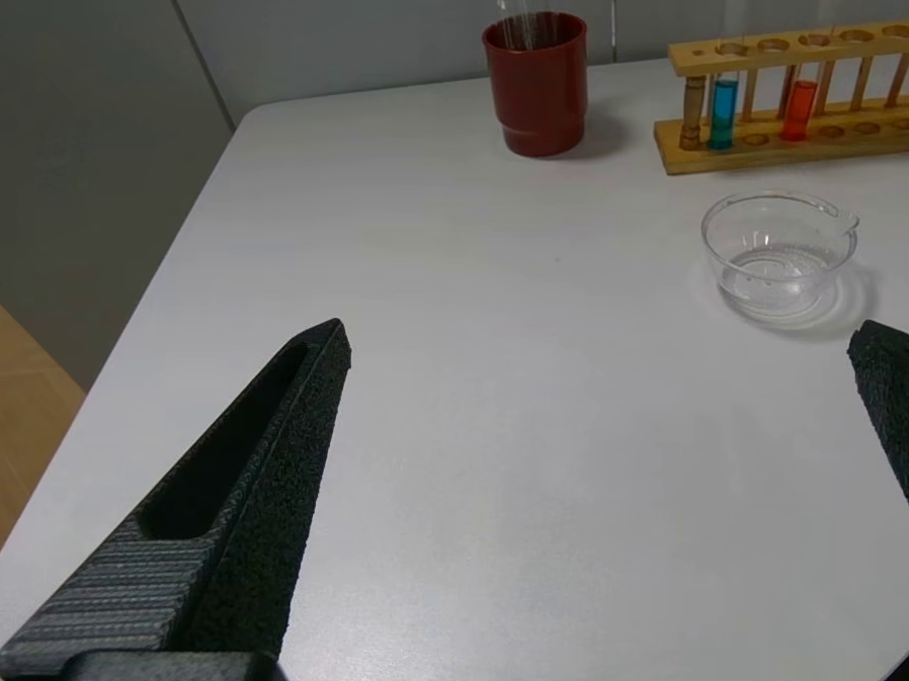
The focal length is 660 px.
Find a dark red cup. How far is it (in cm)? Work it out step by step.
Pixel: (538, 77)
Endpoints: (493, 93), (585, 76)
Span in pixels = sqrt((585 - 493)^2 + (93 - 76)^2) = 94 px
Physical span: about 7.3 cm
Distance from the camera = focal length * physical span / span in pixels = 660 * 7.3 / 94 = 51.3 cm
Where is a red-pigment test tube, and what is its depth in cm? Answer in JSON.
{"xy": [803, 89], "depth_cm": 47.4}
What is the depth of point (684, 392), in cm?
35.5
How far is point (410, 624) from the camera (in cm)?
28.1
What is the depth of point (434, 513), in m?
0.319
